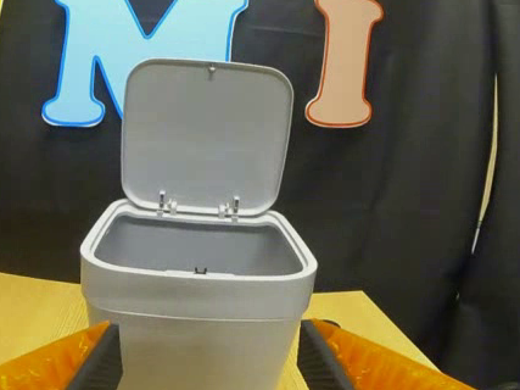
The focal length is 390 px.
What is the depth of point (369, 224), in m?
0.763
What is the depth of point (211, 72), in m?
0.399
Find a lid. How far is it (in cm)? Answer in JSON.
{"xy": [208, 110], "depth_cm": 41.4}
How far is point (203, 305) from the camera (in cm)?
25.7
